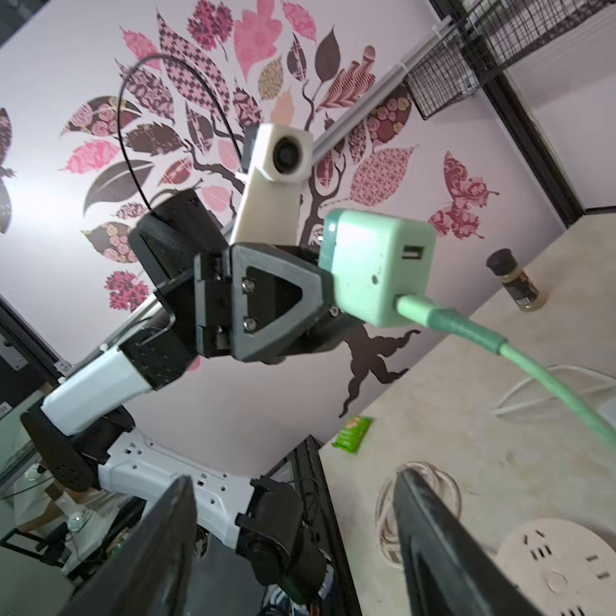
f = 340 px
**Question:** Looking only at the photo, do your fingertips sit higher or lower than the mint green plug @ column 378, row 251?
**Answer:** lower

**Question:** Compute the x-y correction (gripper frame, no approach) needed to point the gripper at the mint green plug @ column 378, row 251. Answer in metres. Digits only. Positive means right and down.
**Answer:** +0.030, -0.043

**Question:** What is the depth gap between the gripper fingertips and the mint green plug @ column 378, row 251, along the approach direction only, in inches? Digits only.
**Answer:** 2.5

